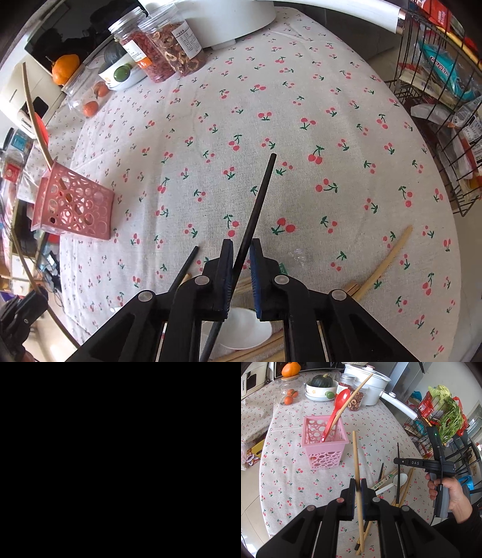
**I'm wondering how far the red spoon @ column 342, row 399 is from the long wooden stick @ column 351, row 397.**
~1.9 cm

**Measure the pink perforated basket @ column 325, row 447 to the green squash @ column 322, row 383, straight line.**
~33.2 cm

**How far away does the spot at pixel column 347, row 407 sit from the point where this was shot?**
~36.3 cm

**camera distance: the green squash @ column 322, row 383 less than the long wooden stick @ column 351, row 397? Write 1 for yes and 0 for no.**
0

